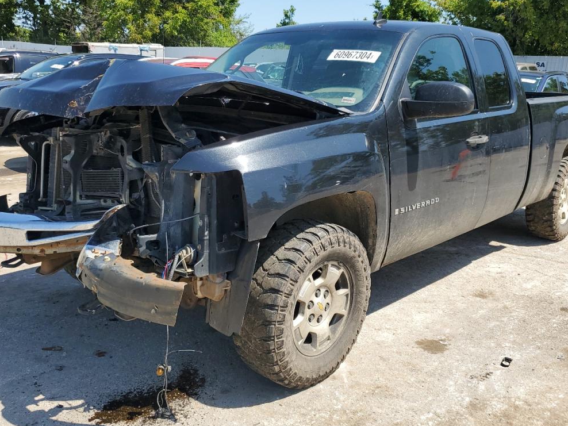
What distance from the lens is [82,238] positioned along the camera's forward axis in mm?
3253

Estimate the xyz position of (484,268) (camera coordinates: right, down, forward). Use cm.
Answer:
(189, 53, 550)

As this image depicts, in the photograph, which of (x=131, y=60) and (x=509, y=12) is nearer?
(x=131, y=60)

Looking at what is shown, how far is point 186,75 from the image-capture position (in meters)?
3.02

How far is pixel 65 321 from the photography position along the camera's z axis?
416 cm

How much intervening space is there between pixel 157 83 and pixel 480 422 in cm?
243

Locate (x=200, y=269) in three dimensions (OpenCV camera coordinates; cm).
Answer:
(-39, 27, 278)

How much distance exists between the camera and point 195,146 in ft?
10.5

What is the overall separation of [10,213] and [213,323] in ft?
5.25

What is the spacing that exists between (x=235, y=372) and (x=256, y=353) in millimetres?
567

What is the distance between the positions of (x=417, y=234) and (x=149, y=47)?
15.3 m

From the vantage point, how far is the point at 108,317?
426 centimetres

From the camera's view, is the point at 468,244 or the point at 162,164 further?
the point at 468,244

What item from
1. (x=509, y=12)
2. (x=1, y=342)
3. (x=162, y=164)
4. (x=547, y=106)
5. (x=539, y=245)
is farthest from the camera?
(x=509, y=12)

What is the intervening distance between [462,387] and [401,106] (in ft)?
5.69

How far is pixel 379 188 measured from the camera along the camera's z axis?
3477mm

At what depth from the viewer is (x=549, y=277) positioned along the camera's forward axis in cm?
528

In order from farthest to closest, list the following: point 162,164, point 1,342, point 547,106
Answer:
point 547,106, point 1,342, point 162,164

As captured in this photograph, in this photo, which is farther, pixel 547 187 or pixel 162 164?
pixel 547 187

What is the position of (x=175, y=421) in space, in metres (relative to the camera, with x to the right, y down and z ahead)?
(-0.56, 1.07, 3.04)

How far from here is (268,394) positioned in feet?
10.9

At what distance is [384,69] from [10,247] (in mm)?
2497

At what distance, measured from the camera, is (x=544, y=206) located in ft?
19.5
